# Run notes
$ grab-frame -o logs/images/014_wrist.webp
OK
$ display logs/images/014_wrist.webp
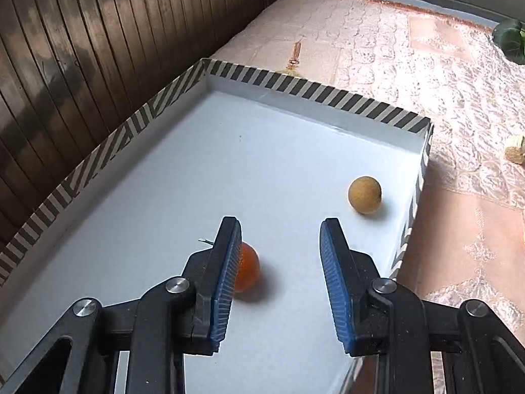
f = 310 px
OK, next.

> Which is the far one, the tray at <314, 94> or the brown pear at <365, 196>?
Comparing how far the tray at <314, 94> and the brown pear at <365, 196> are from the camera, the farther is the tray.
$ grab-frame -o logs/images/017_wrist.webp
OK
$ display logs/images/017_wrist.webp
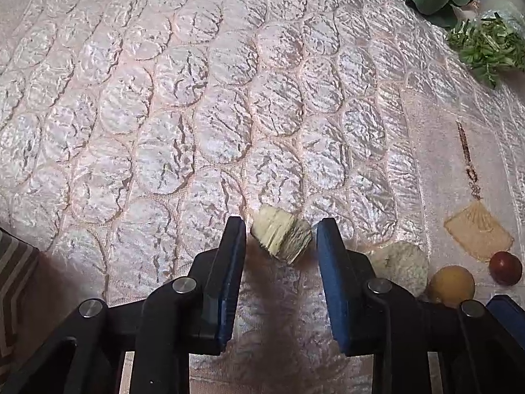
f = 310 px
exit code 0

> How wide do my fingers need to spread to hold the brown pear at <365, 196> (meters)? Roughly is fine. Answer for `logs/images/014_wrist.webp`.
To grasp the brown pear at <365, 196>, the gripper must open about 0.02 m.
